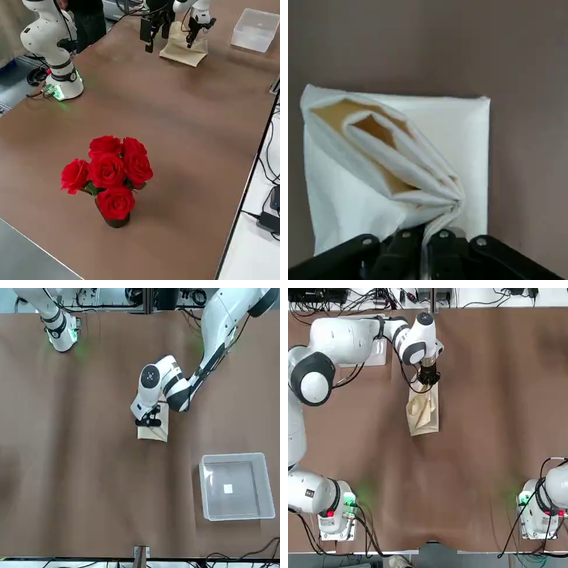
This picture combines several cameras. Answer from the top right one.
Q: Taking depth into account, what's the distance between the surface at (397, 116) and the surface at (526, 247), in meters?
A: 0.19 meters
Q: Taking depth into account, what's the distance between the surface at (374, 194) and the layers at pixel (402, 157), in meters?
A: 0.04 meters
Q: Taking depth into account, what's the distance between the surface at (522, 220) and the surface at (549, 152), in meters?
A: 0.07 meters
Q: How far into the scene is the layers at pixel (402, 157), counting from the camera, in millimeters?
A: 164 millimeters
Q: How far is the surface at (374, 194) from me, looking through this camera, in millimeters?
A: 171 millimeters
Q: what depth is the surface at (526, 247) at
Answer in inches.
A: 9 inches
